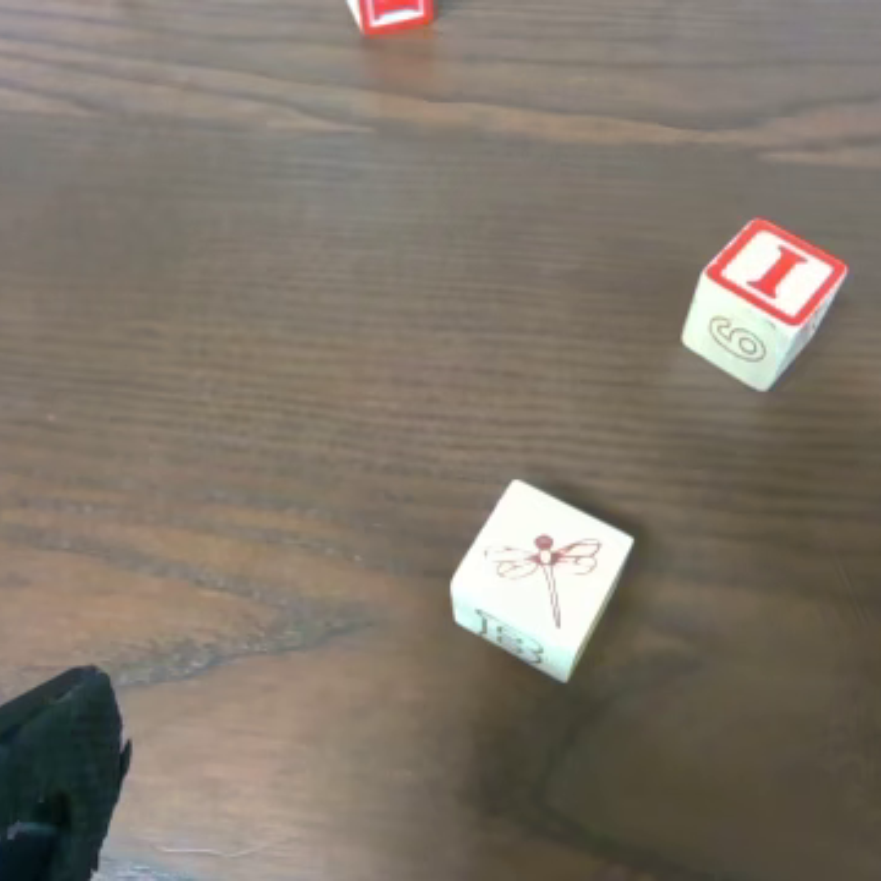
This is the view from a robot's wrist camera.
- From the camera, how far is the dragonfly block?
- 0.169 m
- In the real world, how wide is the dragonfly block?
- 0.031 m
